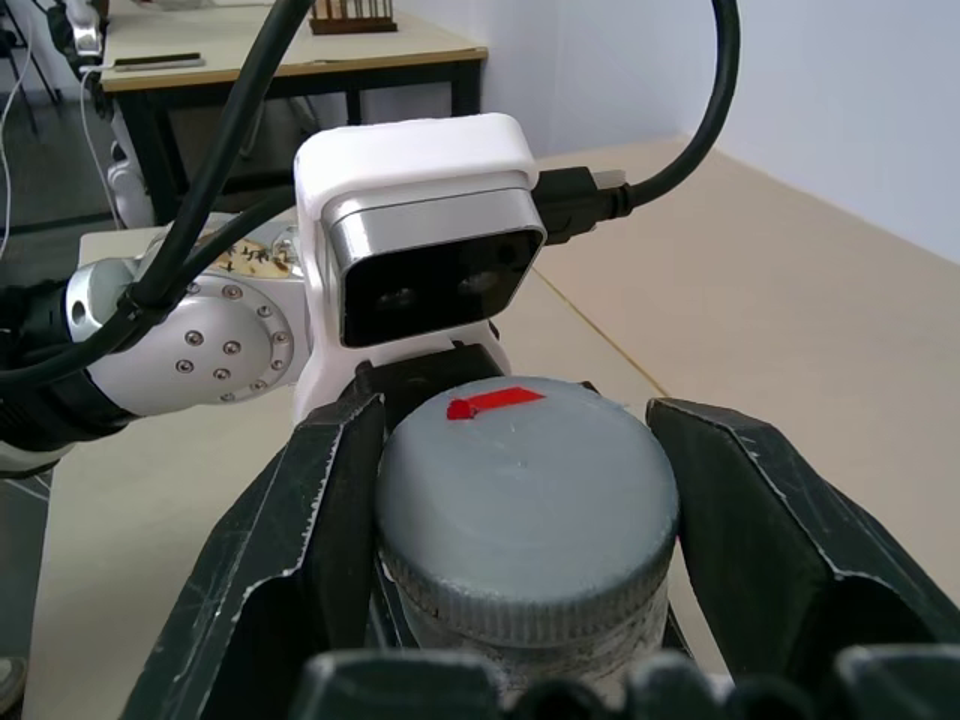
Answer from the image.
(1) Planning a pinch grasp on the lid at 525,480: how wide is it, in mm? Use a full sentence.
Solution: The breadth of the lid at 525,480 is about 44 mm.
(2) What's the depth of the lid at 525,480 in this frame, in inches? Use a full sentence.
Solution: The distance from the camera to the lid at 525,480 is 3.5 in.
